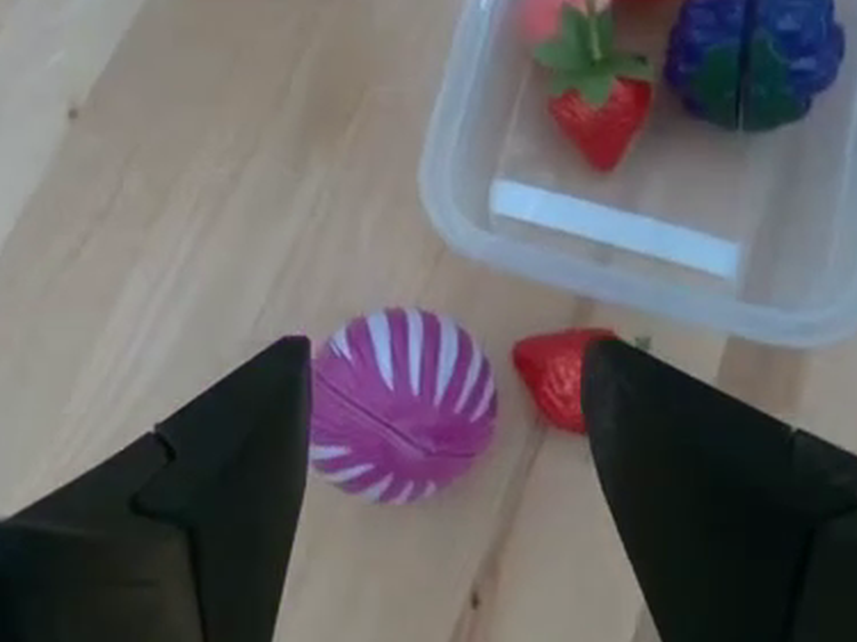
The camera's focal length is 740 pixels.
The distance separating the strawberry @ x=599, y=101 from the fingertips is 14 cm.
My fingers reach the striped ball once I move 1 cm left, 5 cm down and 7 cm forward.
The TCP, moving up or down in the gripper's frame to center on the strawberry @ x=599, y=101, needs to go 2 cm up.
